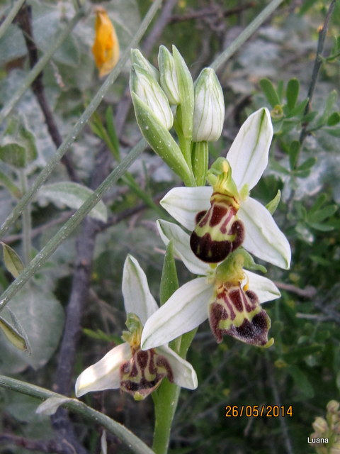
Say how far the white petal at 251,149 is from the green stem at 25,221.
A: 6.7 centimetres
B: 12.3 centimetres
A
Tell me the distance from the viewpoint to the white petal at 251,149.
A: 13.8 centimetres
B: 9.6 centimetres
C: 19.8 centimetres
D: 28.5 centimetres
A
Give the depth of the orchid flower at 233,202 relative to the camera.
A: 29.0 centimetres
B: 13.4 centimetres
B
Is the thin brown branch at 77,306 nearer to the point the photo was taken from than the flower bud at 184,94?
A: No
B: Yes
A
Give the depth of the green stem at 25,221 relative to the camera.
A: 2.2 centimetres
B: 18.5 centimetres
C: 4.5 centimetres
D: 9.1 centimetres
B
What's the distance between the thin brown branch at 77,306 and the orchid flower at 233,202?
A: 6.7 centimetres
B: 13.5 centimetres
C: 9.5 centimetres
A
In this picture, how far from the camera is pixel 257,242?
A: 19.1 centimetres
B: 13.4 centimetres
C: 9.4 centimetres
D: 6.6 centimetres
B
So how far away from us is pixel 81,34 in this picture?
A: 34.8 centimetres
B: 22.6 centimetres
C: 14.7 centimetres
B
